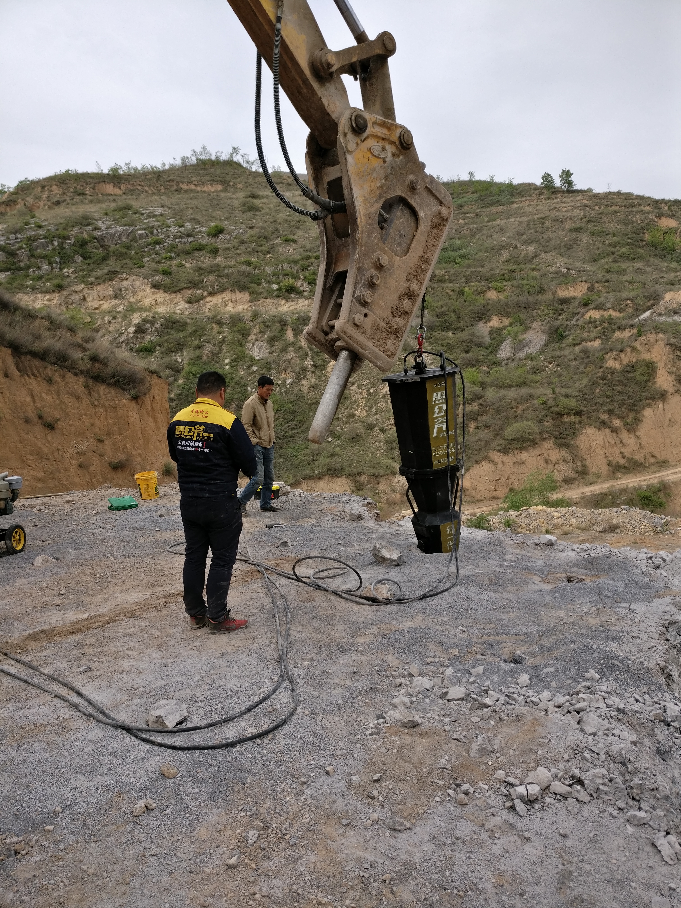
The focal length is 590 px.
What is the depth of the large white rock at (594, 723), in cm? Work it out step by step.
Opposite edges: (579, 725), (610, 725)
Actual span: about 16.5 cm
Span in the image = 610 - 579 = 31 px
Depth = focal length * actual span / span in the image = 590 * 16.5 / 31 = 314.0 cm
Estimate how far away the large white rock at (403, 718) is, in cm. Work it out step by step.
Opposite edges: (387, 713), (421, 721)
Actual span: about 20.0 cm
Span in the image = sqrt((421 - 387)^2 + (721 - 713)^2) = 35 px
Depth = focal length * actual span / span in the image = 590 * 20.0 / 35 = 337.1 cm
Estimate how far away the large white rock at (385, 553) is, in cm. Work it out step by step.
Opposite edges: (372, 547), (403, 562)
Actual span: about 37.5 cm
Span in the image = sqrt((403 - 372)^2 + (562 - 547)^2) = 34 px
Depth = focal length * actual span / span in the image = 590 * 37.5 / 34 = 650.7 cm
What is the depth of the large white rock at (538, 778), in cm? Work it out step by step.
Opposite edges: (541, 767), (528, 785)
Actual span: about 10.6 cm
Span in the image = sqrt((541 - 528)^2 + (785 - 767)^2) = 22 px
Depth = focal length * actual span / span in the image = 590 * 10.6 / 22 = 284.3 cm
